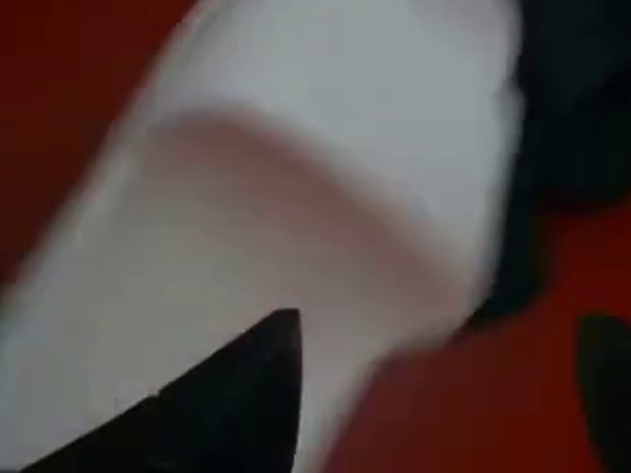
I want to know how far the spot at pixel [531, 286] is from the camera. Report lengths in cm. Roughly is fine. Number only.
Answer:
28
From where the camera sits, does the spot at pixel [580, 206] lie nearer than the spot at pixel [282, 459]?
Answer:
No
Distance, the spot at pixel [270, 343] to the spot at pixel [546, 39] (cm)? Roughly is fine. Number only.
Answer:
24
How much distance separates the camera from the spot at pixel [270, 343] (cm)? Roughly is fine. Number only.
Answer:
9
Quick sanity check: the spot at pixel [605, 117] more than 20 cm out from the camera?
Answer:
Yes
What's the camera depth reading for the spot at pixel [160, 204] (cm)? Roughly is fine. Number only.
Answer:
17
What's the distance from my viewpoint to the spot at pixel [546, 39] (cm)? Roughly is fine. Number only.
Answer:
28
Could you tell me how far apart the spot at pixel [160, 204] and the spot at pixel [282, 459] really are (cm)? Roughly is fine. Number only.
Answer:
10
